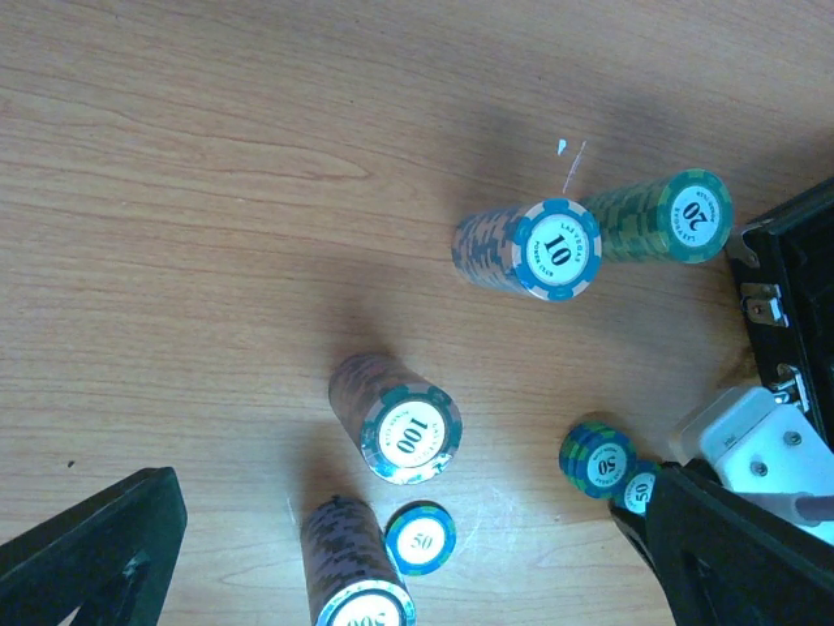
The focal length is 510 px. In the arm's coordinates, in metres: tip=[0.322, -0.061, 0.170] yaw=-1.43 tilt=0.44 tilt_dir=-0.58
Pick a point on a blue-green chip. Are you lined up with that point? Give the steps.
Blue-green chip: at (421, 535)
Going straight down, the gripper lands at: (318, 355)
Gap right in the image ~ 0.052 m
Gap up in the image ~ -0.099 m
Image right, in the arm's axes = (cos(yaw), sin(yaw)) = (cos(-1.43), sin(-1.43)) = (0.140, -0.990)
Image up, in the arm's axes = (-sin(yaw), cos(yaw)) = (0.990, 0.140)
Move = gap right * image right + gap up * image up = 0.052 * (0.140, -0.990) + (-0.099) * (0.990, 0.140) = (-0.091, -0.065) m
Target = tip + move = (0.322, -0.061) + (-0.091, -0.065) = (0.231, -0.126) m
Distance to move = sqrt((-0.091)**2 + (-0.065)**2) = 0.112 m
Lined up (within 0.02 m)? 0.112 >= 0.02, so no
